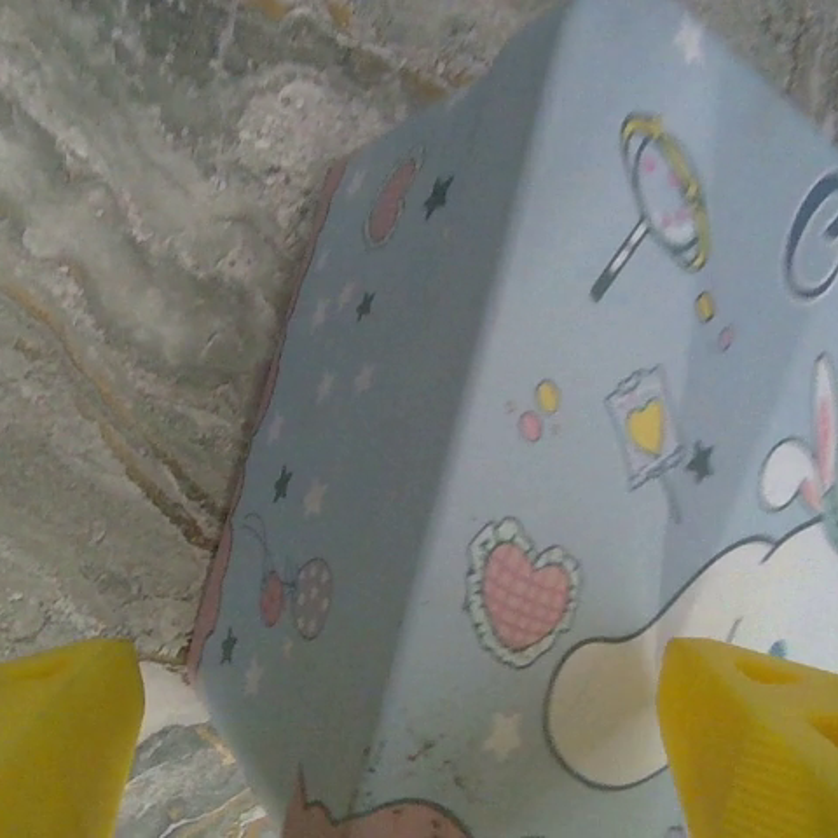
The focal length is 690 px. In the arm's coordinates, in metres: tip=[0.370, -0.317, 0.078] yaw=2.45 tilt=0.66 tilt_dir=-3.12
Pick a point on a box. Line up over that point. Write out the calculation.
Box: pixel (599, 402)
Where the gripper would land: (398, 677)
Error right in the image ≈ 0.018 m
Error up in the image ≈ 0.037 m
Image right, in the arm's axes = (cos(yaw), sin(yaw)) = (cos(2.45), sin(2.45)) = (-0.770, 0.638)
Image up, in the arm's axes = (-sin(yaw), cos(yaw)) = (-0.638, -0.770)
Move = error right × image right + error up × image up = 0.018 × (-0.770, 0.638) + 0.037 × (-0.638, -0.770) = (-0.037, -0.017) m
Goal = tip + move = (0.370, -0.317) + (-0.037, -0.017) = (0.333, -0.334) m
Distance to move = √((-0.037)² + (-0.017)²) = 0.041 m
Lined up already (within 0.02 m)? 0.041 ≥ 0.02, so no
